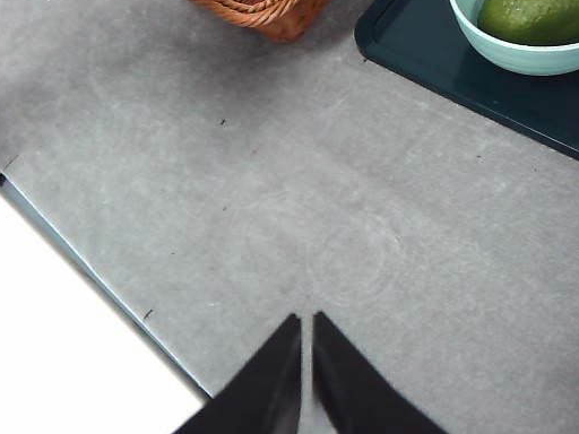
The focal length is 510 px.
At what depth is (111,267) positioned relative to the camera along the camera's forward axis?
0.391 metres

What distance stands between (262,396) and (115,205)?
0.357 metres

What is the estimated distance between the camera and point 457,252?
0.308 meters

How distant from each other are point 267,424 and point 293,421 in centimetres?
2.8

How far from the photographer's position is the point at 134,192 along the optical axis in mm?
412

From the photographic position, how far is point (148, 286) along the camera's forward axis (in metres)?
0.374

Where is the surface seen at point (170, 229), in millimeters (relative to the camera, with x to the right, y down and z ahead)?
(-90, 10, 386)

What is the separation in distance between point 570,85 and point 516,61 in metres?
0.053

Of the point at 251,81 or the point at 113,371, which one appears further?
the point at 251,81

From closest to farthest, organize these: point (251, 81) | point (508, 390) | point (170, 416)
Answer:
point (508, 390) → point (170, 416) → point (251, 81)

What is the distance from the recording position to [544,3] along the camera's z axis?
0.292 meters

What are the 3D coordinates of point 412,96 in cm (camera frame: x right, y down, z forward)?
(8.8, -8.6, 36.0)

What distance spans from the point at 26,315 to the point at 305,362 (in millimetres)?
227

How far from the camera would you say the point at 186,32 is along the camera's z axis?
462 mm

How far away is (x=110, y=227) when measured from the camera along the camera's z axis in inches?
15.99

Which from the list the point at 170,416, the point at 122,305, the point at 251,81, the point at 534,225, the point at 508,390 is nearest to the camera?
the point at 508,390

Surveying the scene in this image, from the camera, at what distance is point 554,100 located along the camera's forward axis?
321 millimetres

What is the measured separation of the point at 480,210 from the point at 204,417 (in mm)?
270

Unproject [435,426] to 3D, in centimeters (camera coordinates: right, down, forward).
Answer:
(2.2, 3.1, 7.6)

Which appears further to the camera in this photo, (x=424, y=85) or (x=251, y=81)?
(x=251, y=81)

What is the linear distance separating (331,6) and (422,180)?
0.587ft

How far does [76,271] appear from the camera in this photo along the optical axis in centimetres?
40.1
